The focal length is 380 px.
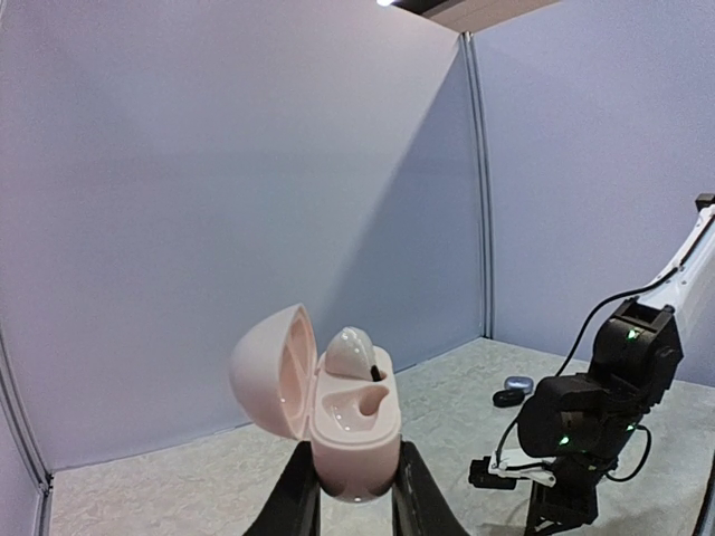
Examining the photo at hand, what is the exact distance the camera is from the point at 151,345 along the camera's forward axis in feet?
1.94

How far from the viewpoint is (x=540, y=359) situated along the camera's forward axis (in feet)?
2.82

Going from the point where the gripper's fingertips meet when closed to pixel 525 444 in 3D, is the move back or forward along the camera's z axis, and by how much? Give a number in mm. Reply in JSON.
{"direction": "forward", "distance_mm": 190}

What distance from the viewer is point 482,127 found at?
103.7cm

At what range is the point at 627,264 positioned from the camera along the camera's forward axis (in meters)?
0.74

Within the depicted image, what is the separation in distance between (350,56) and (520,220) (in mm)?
625

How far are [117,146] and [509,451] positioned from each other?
71.8 cm

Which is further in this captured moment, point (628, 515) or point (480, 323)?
point (480, 323)

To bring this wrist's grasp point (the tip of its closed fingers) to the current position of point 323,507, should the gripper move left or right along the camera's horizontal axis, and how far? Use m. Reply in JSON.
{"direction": "left", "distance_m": 0.042}

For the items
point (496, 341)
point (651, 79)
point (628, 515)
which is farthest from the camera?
point (496, 341)

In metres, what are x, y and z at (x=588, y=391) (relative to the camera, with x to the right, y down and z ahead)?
(0.191, 0.105, 0.259)

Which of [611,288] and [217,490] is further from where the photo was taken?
[611,288]

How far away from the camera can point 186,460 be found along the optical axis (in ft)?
1.80

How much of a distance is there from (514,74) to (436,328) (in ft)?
2.44

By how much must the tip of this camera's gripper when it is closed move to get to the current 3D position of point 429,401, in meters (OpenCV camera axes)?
(0.153, 0.228, 0.636)

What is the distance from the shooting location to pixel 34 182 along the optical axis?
459 mm

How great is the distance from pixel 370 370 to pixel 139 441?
69.9 centimetres

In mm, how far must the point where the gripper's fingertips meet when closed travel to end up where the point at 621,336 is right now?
296

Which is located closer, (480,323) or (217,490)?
(217,490)

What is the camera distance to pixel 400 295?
0.91m

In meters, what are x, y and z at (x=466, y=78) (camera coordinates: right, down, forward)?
(0.335, -0.550, 1.013)

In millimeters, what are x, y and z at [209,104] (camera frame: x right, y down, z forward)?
(-264, -289, 620)

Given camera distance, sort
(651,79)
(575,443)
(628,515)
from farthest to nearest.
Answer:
(651,79) → (628,515) → (575,443)

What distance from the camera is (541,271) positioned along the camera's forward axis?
3.129ft

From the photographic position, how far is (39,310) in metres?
0.48

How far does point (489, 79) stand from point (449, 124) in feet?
0.68

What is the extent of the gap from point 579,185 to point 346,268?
24.04 inches
